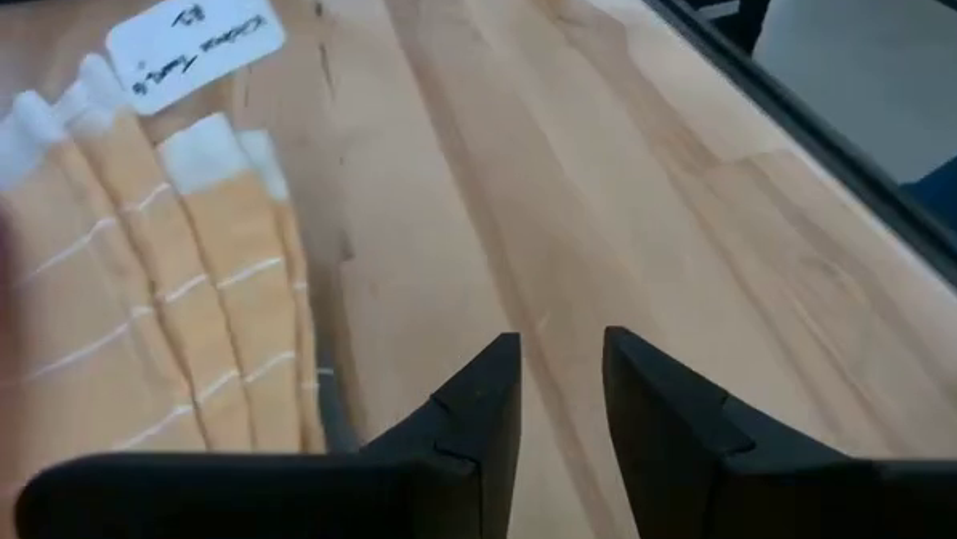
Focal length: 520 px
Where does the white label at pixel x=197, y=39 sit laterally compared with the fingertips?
Approximately 10.6 cm to the left.
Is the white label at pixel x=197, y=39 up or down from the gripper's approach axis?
You'd move up.
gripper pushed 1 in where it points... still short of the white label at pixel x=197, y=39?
Yes.
